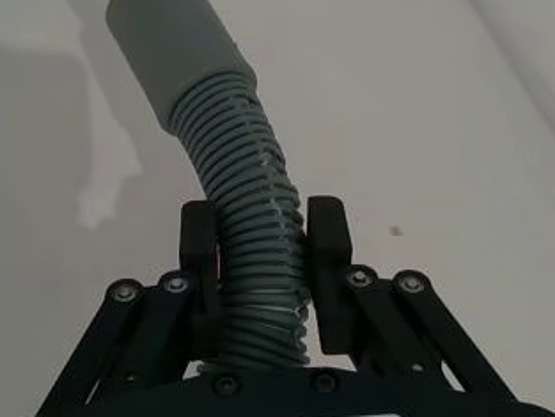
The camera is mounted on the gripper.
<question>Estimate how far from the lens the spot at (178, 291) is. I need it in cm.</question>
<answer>14.8 centimeters</answer>
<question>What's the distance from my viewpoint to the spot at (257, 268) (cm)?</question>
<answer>15.6 centimeters</answer>
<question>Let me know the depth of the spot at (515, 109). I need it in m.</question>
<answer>0.313 meters</answer>
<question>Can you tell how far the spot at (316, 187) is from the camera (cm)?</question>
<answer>24.5 centimeters</answer>
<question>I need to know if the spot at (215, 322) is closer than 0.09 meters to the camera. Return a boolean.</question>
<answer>false</answer>
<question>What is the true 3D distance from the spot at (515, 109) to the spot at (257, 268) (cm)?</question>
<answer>20.0 centimeters</answer>
